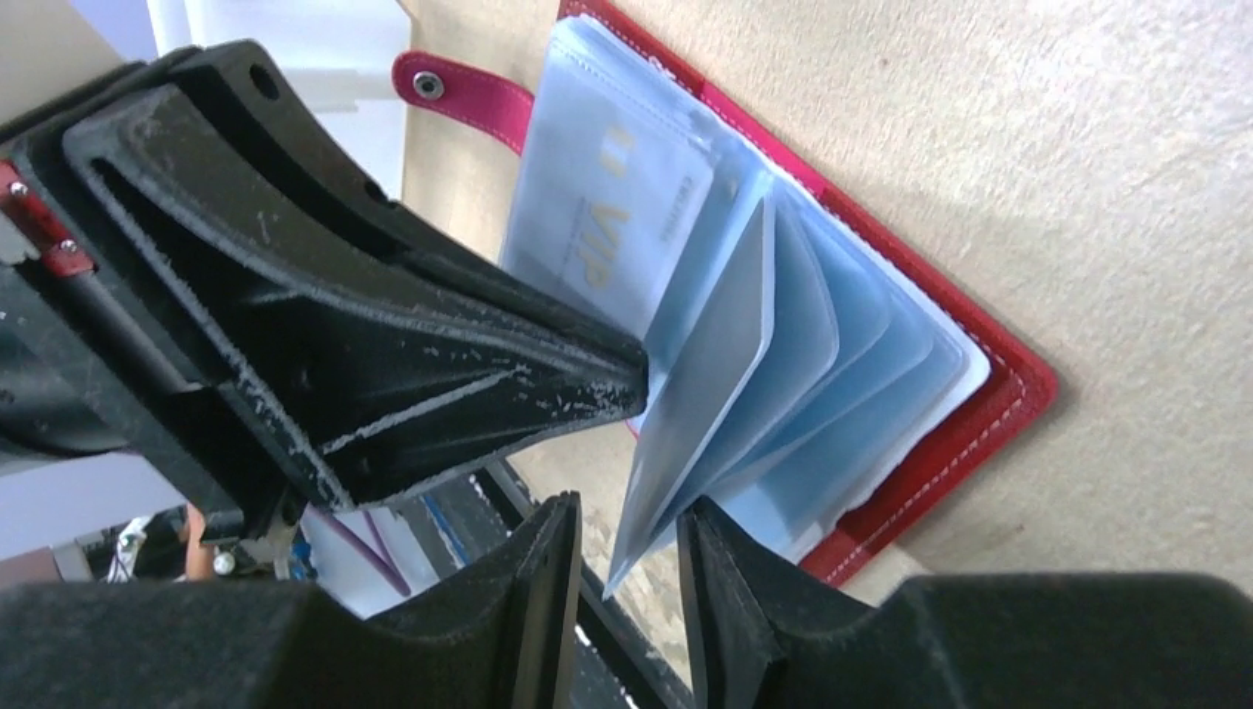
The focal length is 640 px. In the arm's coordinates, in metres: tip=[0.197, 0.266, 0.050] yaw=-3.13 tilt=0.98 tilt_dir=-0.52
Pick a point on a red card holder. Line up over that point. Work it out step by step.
Red card holder: pixel (445, 87)
Where the gripper would land: (655, 508)
Offset right in the image ≈ -0.121 m
Offset up in the image ≈ 0.102 m
Image right, in the arm's axes = (cos(yaw), sin(yaw)) = (cos(-3.13), sin(-3.13)) = (-1.000, -0.012)
Image up, in the arm's axes = (-sin(yaw), cos(yaw)) = (0.012, -1.000)
Move = offset right × image right + offset up × image up = -0.121 × (-1.000, -0.012) + 0.102 × (0.012, -1.000) = (0.122, -0.101) m
New position = tip + move = (0.197, 0.266) + (0.122, -0.101) = (0.319, 0.165) m
Distance to move = √(0.122² + (-0.101)²) = 0.158 m
Lined up to begin with (within 0.02 m)? 0.158 ≥ 0.02, so no
